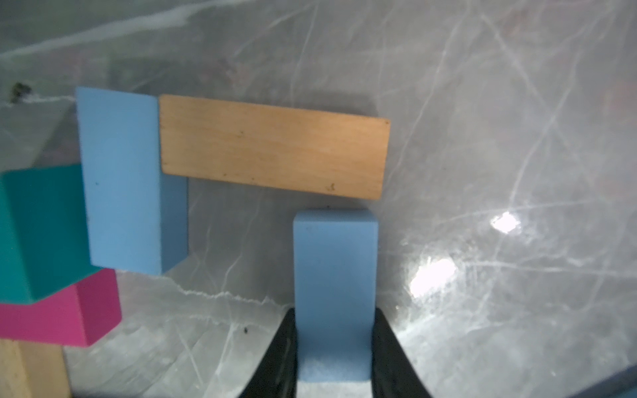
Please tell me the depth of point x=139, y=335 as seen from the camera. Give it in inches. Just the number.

4.3

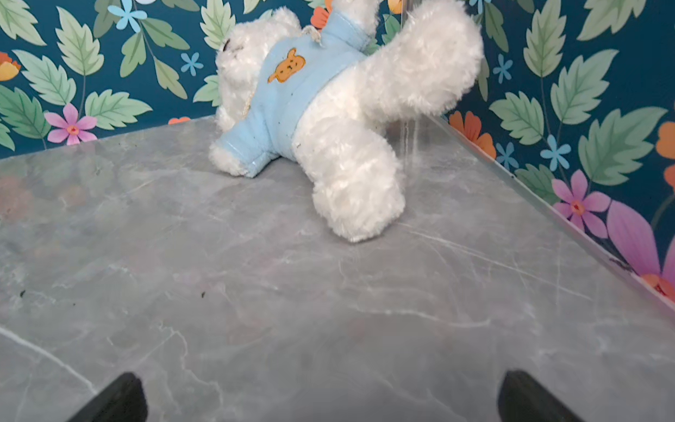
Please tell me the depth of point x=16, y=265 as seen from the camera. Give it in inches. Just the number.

10.8

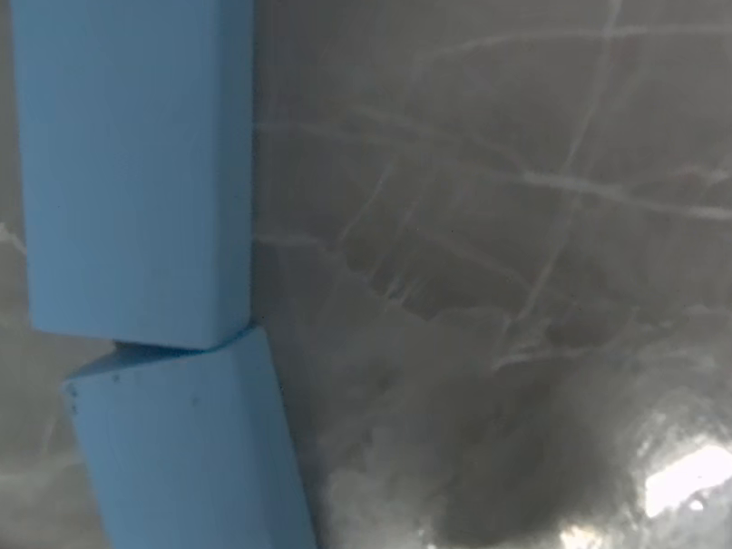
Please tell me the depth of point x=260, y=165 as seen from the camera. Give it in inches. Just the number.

4.0

